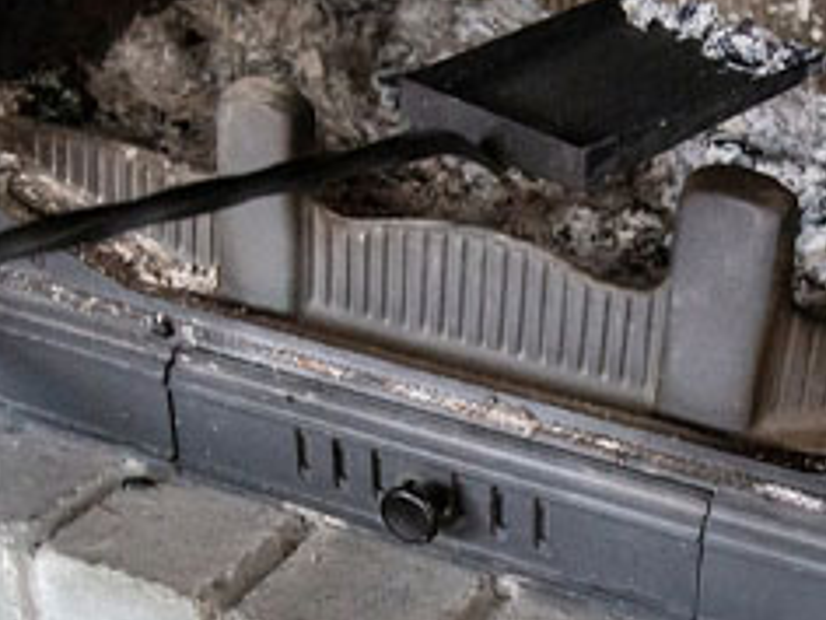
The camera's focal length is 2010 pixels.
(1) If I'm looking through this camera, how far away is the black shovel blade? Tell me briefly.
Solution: Roughly 76.1 cm.
